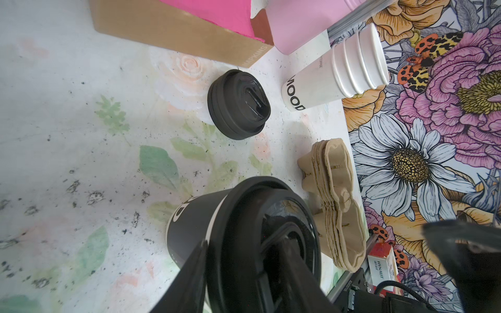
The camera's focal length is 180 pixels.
To bring the cup within the gripper's grasp, should the gripper travel toward the camera image's right side?

Yes.

Tap the cup on its left side, camera view. Does the cup end up closer or farther, relative to the round black lid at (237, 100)?

Farther.

